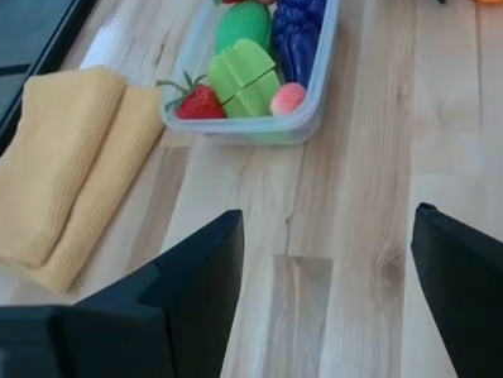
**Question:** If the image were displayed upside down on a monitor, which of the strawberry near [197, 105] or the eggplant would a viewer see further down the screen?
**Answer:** The eggplant.

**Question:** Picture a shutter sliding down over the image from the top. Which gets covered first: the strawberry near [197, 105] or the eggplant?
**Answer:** The eggplant.

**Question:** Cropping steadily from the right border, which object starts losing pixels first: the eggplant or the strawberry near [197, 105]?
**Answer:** The eggplant.

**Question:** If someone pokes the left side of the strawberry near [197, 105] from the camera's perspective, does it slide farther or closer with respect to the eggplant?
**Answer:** Closer.

